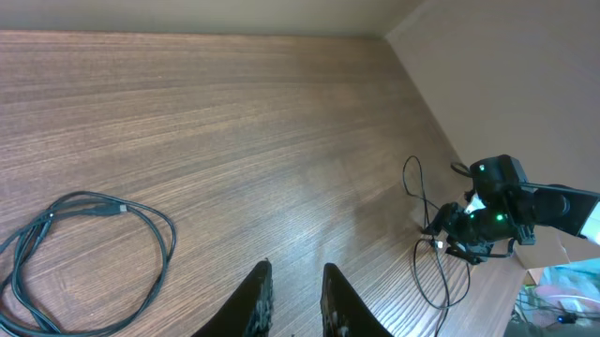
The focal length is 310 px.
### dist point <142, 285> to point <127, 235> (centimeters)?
Approximately 5.7 cm.

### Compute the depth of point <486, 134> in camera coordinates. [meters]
Approximately 0.830 m.

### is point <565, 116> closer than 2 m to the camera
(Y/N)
Y.

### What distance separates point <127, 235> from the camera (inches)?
Approximately 13.1 in.

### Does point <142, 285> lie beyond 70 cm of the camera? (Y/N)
N.

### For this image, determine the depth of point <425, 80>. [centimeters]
Approximately 90.3 cm.

